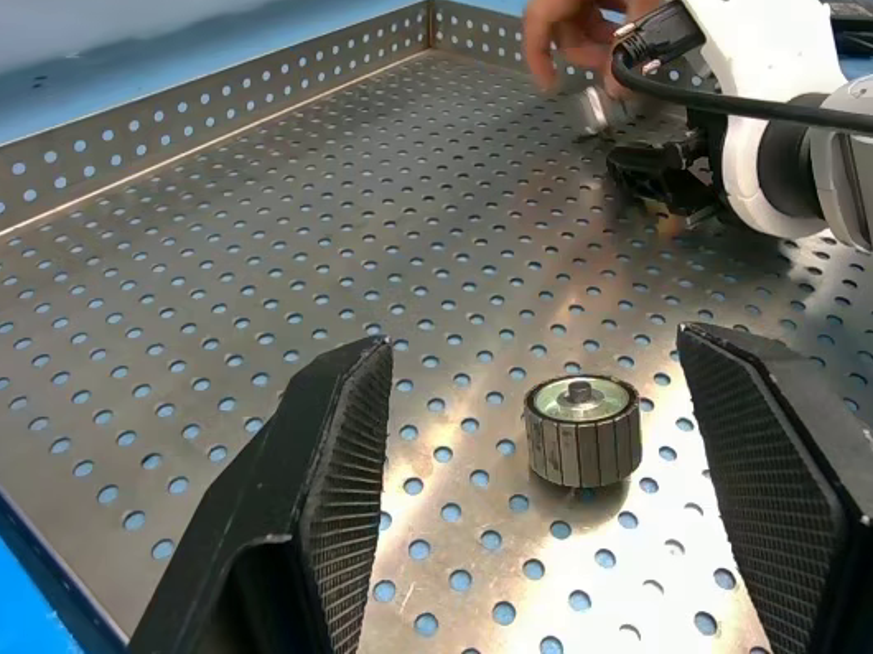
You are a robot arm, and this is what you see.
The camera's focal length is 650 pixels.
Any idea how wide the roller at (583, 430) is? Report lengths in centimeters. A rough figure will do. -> 3cm
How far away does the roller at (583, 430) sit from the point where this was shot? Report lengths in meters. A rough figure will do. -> 0.19m
